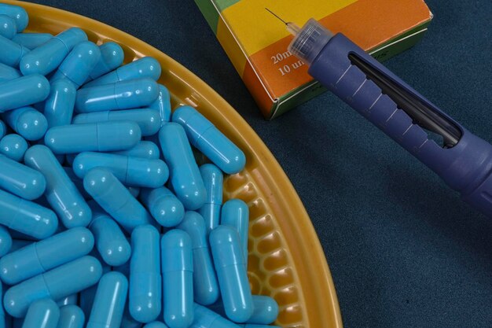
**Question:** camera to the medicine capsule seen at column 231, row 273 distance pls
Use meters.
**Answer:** About 0.185 meters.

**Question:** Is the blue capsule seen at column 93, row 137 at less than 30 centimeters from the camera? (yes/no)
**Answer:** Yes.

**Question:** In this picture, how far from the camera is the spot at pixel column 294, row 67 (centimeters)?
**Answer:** About 21.2 centimeters.

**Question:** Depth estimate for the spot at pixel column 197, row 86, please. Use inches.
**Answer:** About 8.1 inches.

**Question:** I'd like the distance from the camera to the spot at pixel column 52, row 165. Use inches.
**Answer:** About 7.3 inches.

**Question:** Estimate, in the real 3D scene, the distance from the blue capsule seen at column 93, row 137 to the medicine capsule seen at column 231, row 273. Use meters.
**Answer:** About 0.042 meters.

